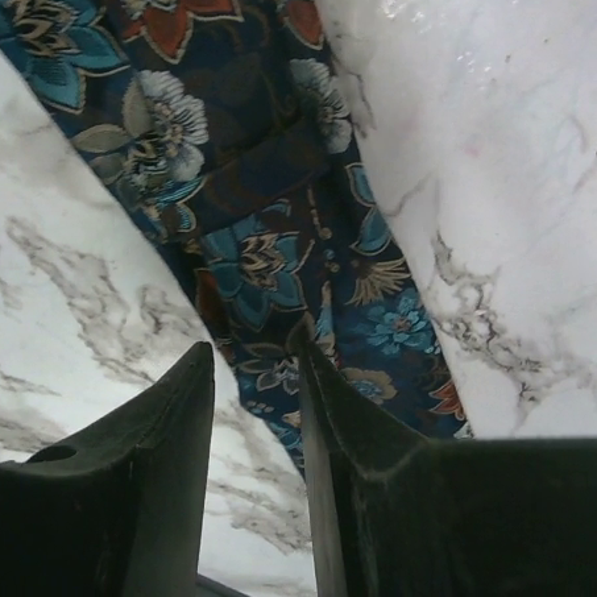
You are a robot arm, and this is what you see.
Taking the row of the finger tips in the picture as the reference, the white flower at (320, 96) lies above it.
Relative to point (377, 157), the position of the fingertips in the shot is lower.
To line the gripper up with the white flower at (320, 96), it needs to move 0.7 inches right.
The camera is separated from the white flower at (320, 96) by 4.7 inches.
